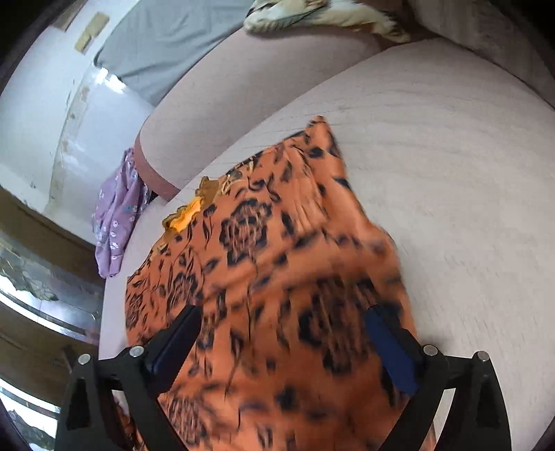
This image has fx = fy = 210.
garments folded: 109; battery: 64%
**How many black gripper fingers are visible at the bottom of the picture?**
two

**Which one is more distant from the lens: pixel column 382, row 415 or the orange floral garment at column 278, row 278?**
orange floral garment at column 278, row 278

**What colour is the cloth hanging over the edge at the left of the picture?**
purple

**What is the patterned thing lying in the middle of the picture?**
a piece of floral clothing

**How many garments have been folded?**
109 garments

